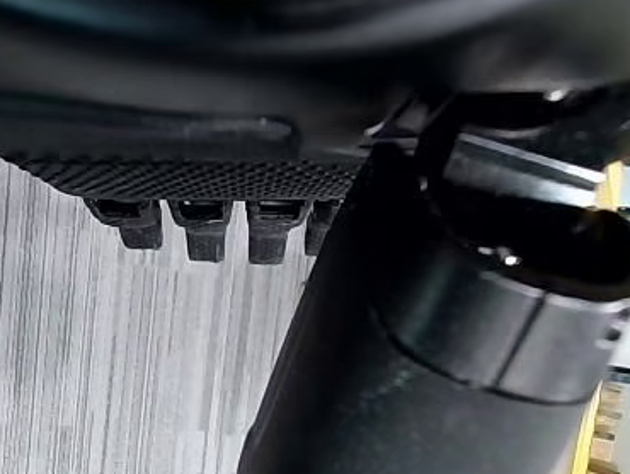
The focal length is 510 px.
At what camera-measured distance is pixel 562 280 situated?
65 mm

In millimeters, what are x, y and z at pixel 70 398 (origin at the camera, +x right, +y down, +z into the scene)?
(-390, 258, 763)

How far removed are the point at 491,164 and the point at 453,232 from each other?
0.034 feet

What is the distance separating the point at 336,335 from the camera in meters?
0.07

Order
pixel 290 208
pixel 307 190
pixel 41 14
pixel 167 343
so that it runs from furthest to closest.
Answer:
pixel 167 343 → pixel 290 208 → pixel 307 190 → pixel 41 14

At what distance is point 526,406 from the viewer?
0.07 meters

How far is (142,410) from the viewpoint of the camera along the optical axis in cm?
91.4

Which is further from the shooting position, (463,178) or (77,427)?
(77,427)

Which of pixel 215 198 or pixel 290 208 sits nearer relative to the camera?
pixel 215 198

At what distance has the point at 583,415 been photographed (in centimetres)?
7.2

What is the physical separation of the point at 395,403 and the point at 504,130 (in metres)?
0.04

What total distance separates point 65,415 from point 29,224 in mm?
312

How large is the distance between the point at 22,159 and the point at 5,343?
713 mm

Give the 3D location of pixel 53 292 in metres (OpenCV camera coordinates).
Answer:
(-0.390, 0.082, 0.725)

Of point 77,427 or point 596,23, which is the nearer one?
point 596,23

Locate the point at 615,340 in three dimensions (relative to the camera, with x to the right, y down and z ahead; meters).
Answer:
(0.036, 0.013, 0.067)

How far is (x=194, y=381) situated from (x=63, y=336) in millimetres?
367

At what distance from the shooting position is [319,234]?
0.17 metres

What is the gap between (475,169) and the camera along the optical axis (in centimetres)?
6.7

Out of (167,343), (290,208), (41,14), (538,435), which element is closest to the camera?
(41,14)

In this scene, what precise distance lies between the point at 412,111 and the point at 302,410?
1.71 inches

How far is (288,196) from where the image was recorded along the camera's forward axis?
117 mm

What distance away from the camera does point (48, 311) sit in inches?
28.24
